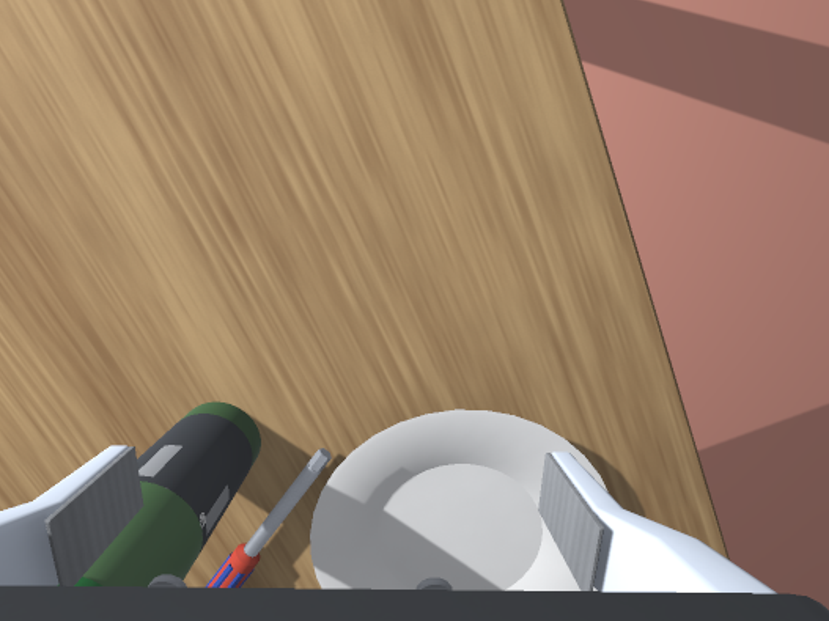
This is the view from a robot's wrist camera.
To grasp the plate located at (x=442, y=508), the jaws have to slide right.
To be in line with the bottle, the fingertips should slide 6.5 cm left.
The remaining forward travel before the fingers are even with the screwdriver is 10.9 cm.
